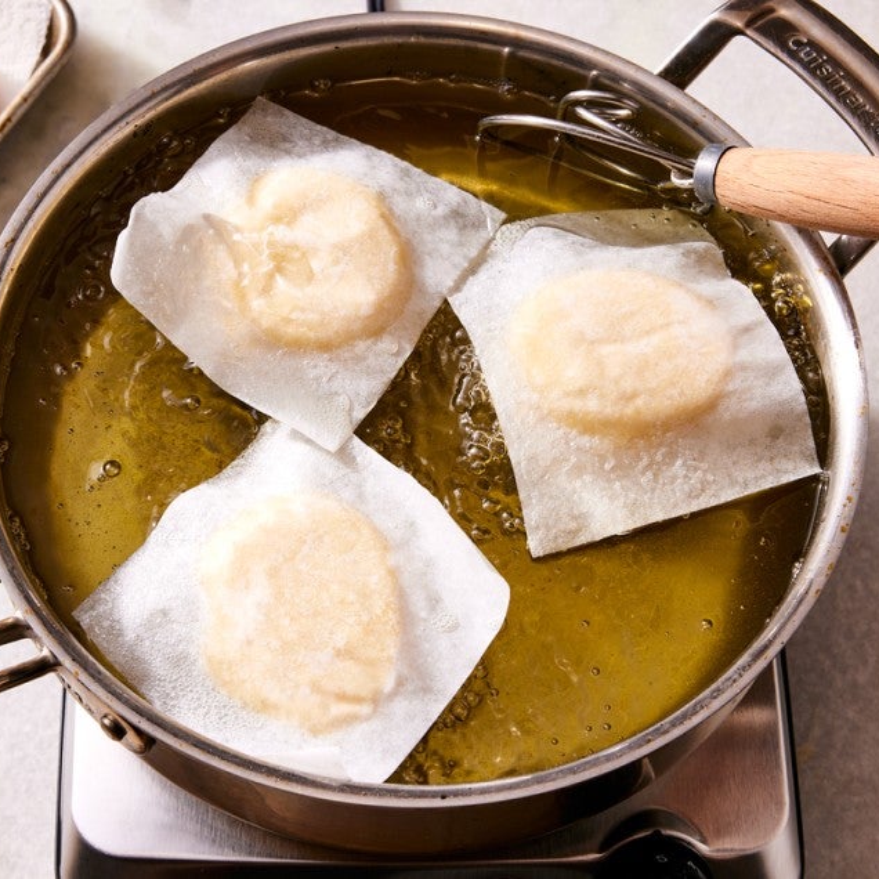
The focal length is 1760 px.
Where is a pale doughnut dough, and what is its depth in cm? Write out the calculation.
Position in the image: (300, 611)
Opposite edges: (278, 498), (325, 730)
Size in pixels = √((325 − 278)² + (730 − 498)²) = 237 px
True size ≈ 7.5 cm
Depth = focal length × true size / size in pixels = 1760 × 7.5 / 237 = 55.7 cm
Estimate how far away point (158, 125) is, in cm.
60.3
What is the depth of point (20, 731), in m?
0.64
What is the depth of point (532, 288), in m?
0.60
